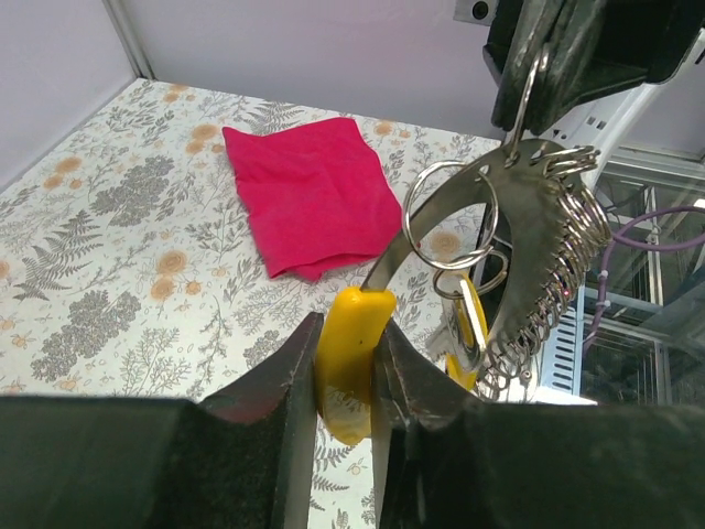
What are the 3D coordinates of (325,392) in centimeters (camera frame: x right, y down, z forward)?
(-0.8, 3.4, 11.9)

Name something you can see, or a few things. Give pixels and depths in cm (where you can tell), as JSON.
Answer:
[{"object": "keyring", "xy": [518, 222]}, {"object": "key", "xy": [351, 358], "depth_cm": 11.3}]

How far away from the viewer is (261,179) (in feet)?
2.001

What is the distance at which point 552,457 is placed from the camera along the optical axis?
31 mm

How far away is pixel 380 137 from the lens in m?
0.695

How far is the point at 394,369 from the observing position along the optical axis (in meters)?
0.095

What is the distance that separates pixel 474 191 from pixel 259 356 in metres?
0.407

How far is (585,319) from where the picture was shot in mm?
501

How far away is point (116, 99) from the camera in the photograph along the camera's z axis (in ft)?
2.606

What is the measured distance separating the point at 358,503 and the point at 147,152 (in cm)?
61.2

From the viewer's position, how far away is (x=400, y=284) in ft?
1.709

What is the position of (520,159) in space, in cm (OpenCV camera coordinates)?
(3.7, -2.5, 9.6)

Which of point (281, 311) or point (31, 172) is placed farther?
point (31, 172)

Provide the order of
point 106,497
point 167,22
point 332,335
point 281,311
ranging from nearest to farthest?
point 106,497
point 332,335
point 281,311
point 167,22

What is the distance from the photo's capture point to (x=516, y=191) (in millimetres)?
100

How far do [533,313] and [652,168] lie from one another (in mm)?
672

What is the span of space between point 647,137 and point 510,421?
0.784 meters

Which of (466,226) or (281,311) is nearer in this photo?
(281,311)
